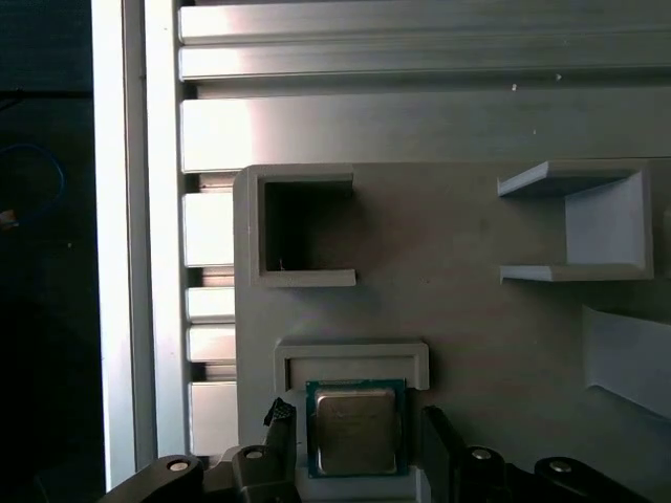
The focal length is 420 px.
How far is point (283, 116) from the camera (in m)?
0.175
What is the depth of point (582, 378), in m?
0.168
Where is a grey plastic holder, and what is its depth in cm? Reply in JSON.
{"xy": [604, 193], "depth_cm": 14.4}
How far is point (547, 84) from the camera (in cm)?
17.6
